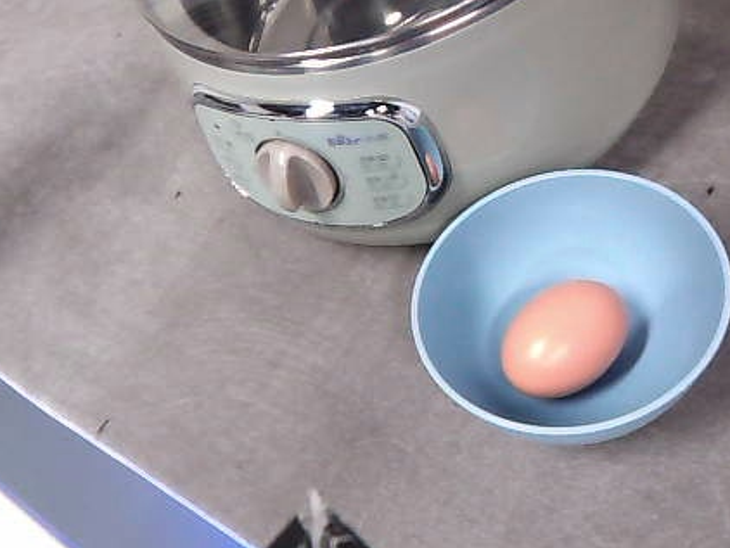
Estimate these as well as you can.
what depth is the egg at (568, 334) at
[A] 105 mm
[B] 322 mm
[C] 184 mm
[B]
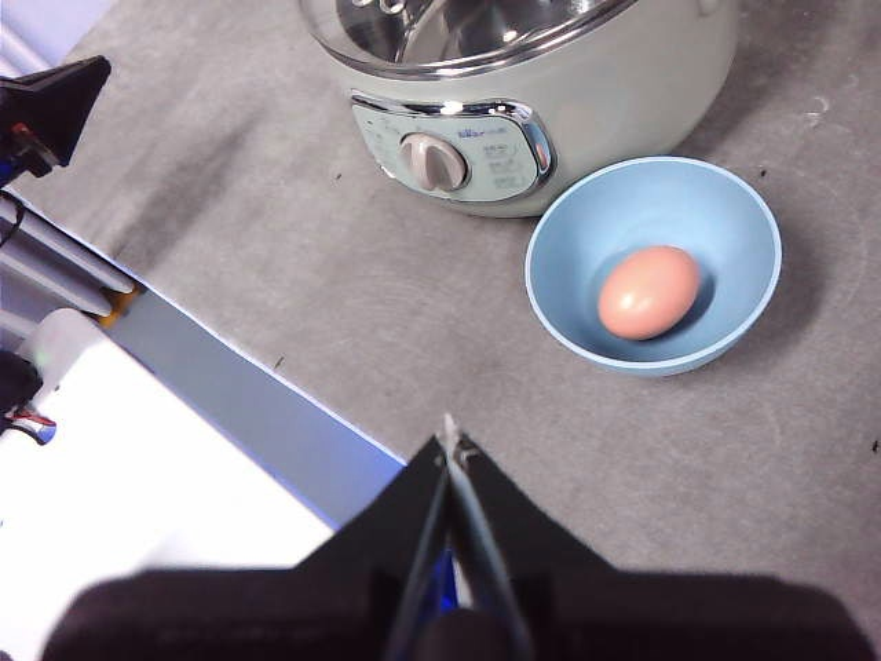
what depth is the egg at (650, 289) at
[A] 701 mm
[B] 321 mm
[B]
